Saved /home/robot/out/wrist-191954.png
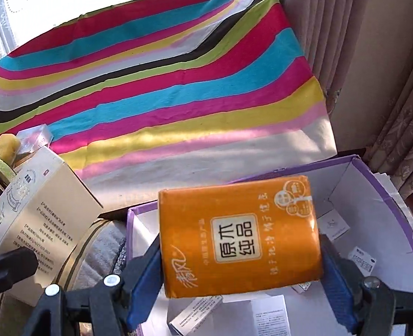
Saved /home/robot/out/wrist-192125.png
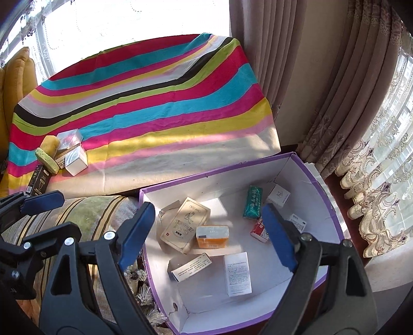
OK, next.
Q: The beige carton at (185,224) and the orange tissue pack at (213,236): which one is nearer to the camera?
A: orange tissue pack
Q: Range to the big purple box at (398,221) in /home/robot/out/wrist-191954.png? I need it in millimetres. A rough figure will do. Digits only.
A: 197
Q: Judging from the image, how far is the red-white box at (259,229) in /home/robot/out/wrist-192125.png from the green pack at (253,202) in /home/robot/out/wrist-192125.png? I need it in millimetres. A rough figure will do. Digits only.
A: 59
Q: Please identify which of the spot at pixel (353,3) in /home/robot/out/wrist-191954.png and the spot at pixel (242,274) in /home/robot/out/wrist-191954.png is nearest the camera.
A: spot at pixel (242,274) in /home/robot/out/wrist-191954.png
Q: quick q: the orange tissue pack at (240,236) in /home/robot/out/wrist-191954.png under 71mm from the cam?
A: no
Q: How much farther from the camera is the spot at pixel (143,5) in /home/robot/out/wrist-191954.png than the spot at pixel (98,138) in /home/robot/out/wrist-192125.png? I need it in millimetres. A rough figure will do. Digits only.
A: 232
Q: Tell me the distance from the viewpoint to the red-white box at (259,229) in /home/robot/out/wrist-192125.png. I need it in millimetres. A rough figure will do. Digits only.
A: 277
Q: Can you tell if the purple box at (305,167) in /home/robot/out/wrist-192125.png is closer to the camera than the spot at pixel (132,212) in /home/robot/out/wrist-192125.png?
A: no
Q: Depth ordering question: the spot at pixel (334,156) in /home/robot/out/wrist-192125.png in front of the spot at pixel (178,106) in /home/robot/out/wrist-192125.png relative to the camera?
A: no
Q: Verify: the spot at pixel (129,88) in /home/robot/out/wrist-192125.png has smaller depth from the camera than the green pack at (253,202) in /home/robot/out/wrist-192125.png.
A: no
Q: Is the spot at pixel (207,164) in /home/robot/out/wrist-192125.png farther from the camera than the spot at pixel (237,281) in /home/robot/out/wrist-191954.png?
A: yes
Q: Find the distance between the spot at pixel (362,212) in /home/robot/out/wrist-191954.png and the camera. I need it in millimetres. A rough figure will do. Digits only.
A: 258
